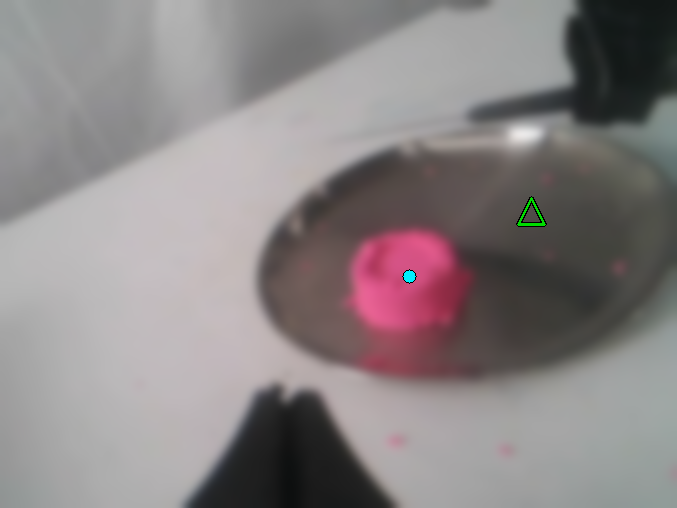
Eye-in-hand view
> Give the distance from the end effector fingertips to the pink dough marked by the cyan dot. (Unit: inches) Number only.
9.6
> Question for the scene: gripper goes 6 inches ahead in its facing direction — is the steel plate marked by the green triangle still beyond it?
yes
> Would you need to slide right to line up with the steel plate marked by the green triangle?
yes
